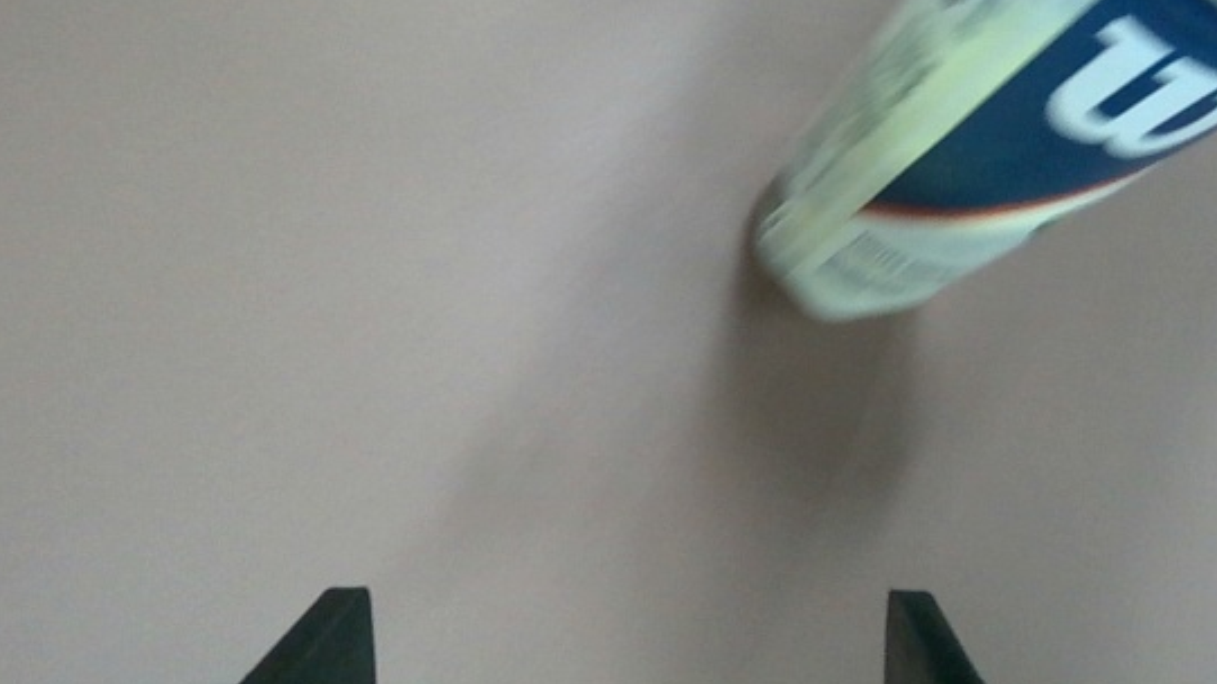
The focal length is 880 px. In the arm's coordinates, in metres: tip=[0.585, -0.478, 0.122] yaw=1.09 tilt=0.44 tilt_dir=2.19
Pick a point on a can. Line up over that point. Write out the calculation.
Can: pixel (1038, 77)
Spot straight below the gripper: (573, 618)
Offset right in the image ≈ 0.088 m
Offset up in the image ≈ 0.117 m
Image right, in the arm's axes = (cos(yaw), sin(yaw)) = (cos(1.09), sin(1.09)) = (0.462, 0.887)
Image up, in the arm's axes = (-sin(yaw), cos(yaw)) = (-0.887, 0.462)
Move = offset right · image right + offset up · image up = 0.088 · (0.462, 0.887) + 0.117 · (-0.887, 0.462) = (-0.063, 0.132) m
New position = tip + move = (0.585, -0.478) + (-0.063, 0.132) = (0.522, -0.346) m
Distance to move = √((-0.063)² + 0.132²) = 0.146 m
Already lined up (within 0.02 m)? 0.146 ≥ 0.02, so no
